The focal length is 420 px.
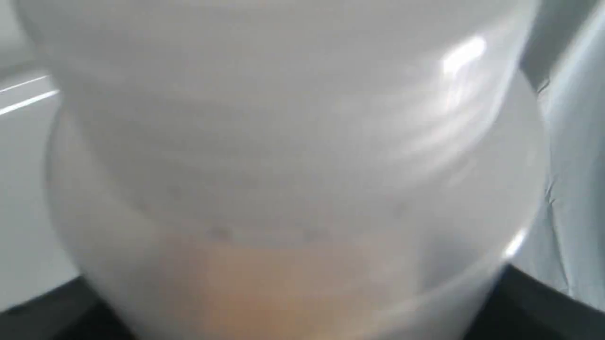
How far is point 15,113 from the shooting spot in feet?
0.753

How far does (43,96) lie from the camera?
24.0 centimetres

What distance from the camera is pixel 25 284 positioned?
21.9 centimetres

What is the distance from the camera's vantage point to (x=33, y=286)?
22.3cm

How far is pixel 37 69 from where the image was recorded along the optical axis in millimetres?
240

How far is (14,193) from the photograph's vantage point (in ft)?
0.726

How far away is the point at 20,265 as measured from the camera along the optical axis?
0.218 m

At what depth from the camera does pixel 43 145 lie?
237mm

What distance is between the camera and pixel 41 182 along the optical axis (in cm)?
23.4
